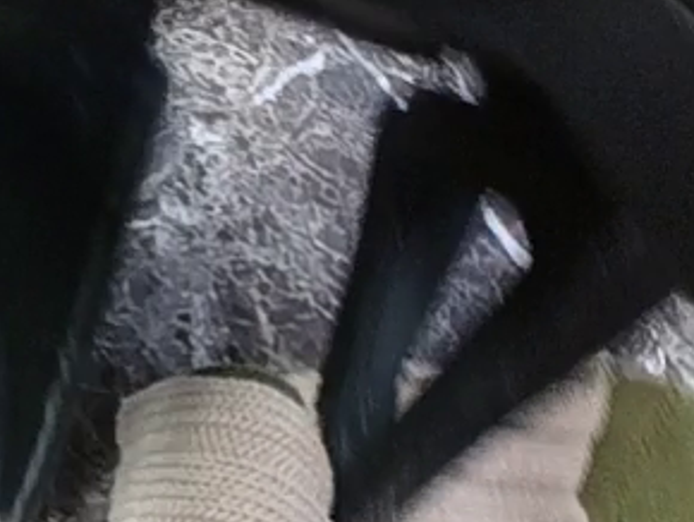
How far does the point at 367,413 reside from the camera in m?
0.123

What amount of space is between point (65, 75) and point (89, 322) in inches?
1.06

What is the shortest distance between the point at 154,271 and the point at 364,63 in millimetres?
98

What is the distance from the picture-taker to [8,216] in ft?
0.216

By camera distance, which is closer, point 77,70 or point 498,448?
point 77,70

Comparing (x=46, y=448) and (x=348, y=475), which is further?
(x=348, y=475)

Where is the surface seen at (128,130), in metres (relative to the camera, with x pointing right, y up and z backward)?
(-0.017, 0.010, -0.062)

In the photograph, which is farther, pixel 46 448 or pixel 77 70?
pixel 46 448

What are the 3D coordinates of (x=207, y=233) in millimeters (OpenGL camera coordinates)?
(-28, 6, -163)

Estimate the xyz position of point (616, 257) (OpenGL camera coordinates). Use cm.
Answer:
(3.0, 0.1, -8.8)

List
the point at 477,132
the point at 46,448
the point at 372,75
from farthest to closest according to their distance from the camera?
the point at 372,75 > the point at 477,132 > the point at 46,448

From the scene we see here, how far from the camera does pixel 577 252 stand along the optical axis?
3.64 inches

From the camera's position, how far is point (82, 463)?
4.81 inches

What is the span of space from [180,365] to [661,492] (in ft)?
0.317

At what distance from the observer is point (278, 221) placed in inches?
6.74

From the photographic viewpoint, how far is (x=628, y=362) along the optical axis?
183 millimetres

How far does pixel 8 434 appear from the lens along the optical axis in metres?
0.084

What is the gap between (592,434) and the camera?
15.7cm

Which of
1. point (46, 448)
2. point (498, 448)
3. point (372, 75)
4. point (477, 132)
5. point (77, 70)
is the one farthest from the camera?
point (372, 75)

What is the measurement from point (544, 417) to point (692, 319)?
74mm

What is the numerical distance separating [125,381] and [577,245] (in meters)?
0.080

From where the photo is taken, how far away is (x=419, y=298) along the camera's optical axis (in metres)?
0.129
